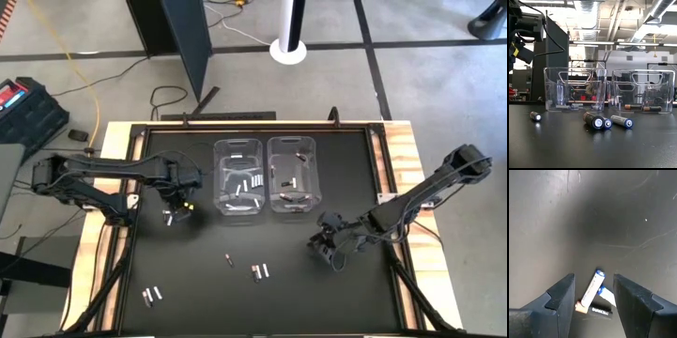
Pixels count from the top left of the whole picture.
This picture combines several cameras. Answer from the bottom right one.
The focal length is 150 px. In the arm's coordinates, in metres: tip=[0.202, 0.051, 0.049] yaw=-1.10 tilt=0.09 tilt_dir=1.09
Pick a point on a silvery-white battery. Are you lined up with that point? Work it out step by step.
Silvery-white battery: at (594, 286)
Going straight down, the gripper lands at: (592, 262)
Gap right in the image: about 0.001 m
Gap up in the image: about -0.024 m
Image right, in the arm's axes = (cos(yaw), sin(yaw)) = (cos(-1.10), sin(-1.10)) = (0.454, -0.891)
Image up, in the arm's axes = (-sin(yaw), cos(yaw)) = (0.891, 0.454)
Move = gap right * image right + gap up * image up = 0.001 * (0.454, -0.891) + (-0.024) * (0.891, 0.454) = (-0.021, -0.012) m
New position = tip + move = (0.202, 0.051) + (-0.021, -0.012) = (0.181, 0.039) m
Distance to move = sqrt((-0.021)^2 + (-0.012)^2) = 0.024 m
Lined up (within 0.02 m)? 0.024 >= 0.02, so no
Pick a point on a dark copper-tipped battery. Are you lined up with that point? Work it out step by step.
Dark copper-tipped battery: at (596, 309)
Going straight down, the gripper lands at: (592, 262)
Gap right in the image: about 0.004 m
Gap up in the image: about -0.054 m
Image right, in the arm's axes = (cos(yaw), sin(yaw)) = (cos(-1.10), sin(-1.10)) = (0.454, -0.891)
Image up, in the arm's axes = (-sin(yaw), cos(yaw)) = (0.891, 0.454)
Move = gap right * image right + gap up * image up = 0.004 * (0.454, -0.891) + (-0.054) * (0.891, 0.454) = (-0.046, -0.028) m
New position = tip + move = (0.202, 0.051) + (-0.046, -0.028) = (0.156, 0.023) m
Distance to move = sqrt((-0.046)^2 + (-0.028)^2) = 0.054 m
Lined up (within 0.02 m)? 0.054 >= 0.02, so no
